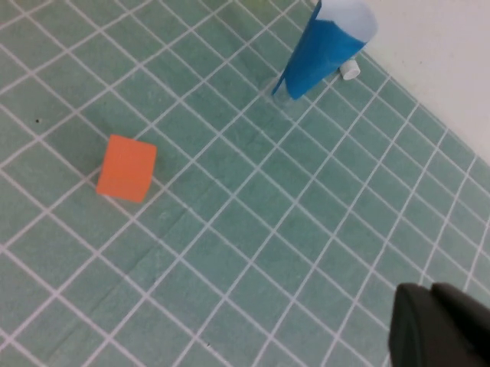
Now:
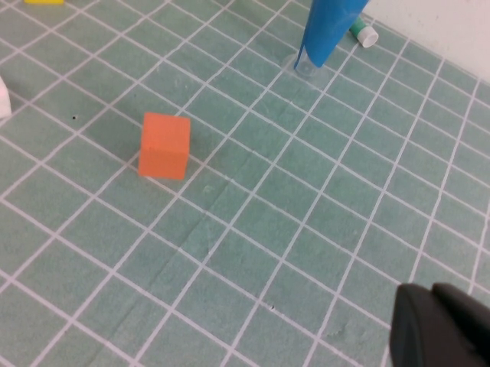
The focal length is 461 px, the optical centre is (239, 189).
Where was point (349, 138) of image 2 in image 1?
[311, 176]
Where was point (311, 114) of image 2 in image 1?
[279, 146]
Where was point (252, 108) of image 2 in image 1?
[222, 133]
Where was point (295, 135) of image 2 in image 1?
[260, 168]
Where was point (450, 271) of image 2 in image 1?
[378, 323]
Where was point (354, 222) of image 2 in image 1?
[299, 265]
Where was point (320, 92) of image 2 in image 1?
[292, 123]
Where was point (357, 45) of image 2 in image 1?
[337, 77]
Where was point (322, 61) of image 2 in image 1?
[300, 94]
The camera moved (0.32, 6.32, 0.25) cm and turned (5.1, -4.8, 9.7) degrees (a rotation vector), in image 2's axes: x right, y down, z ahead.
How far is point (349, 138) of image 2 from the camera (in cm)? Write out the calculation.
Match in image 1: (311, 176)
Lens distortion: small
With the camera's turn undone = (311, 176) rotated by (-5.1, 4.8, -9.7) degrees = (351, 202)
Shift in y = 202 - 138 = 64 px
Pixels from centre = 202 - 189 = 13 px
Depth = (focal length * move down - pixels from centre * move ahead) / shift = (461 * 6.32 - 13 * 0.25) / 64 = (2913.52 - 3.25) / 64 = 2910.27 / 64 = 45.5 cm
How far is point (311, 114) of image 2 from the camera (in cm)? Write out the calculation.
Match in image 1: (279, 146)
Lens distortion: small
With the camera's turn undone = (279, 146) rotated by (-5.1, 4.8, -9.7) degrees = (313, 177)
Shift in y = 177 - 114 = 63 px
Pixels from centre = 177 - 189 = -12 px
Depth = (focal length * move down - pixels from centre * move ahead) / shift = (461 * 6.32 - (-12) * 0.25) / 63 = (2913.52 - (-3)) / 63 = 2916.52 / 63 = 46.3 cm
